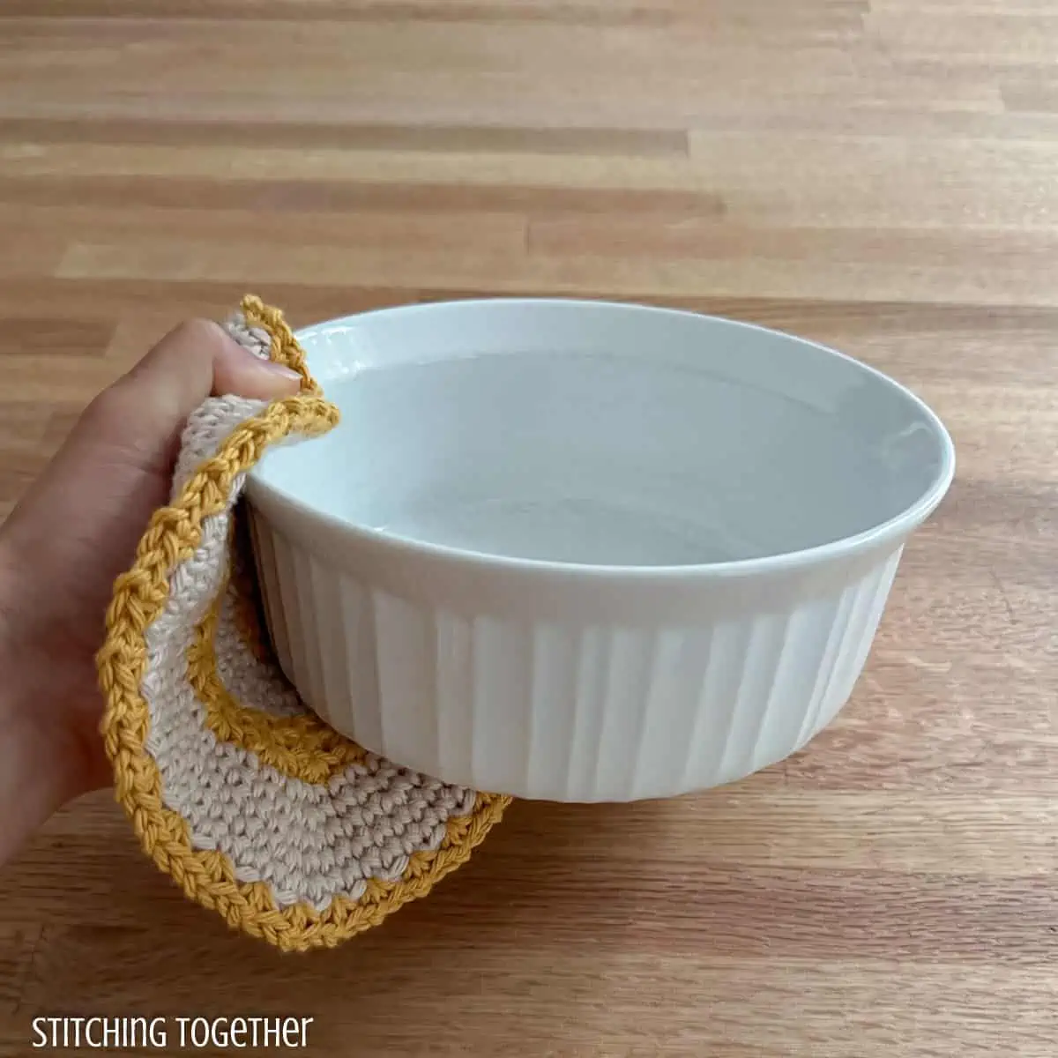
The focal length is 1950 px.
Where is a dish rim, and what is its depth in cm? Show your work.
Pixel: (628, 572)
Endpoints: (263, 461), (950, 482)
Apparent size = sqrt((950 - 263)^2 + (482 - 461)^2) = 687 px
Actual size ≈ 18.6 cm
Distance from the camera = focal length * actual size / apparent size = 1950 * 18.6 / 687 = 52.8 cm
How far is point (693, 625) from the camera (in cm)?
52.7
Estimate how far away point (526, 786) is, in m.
0.566
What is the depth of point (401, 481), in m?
0.682
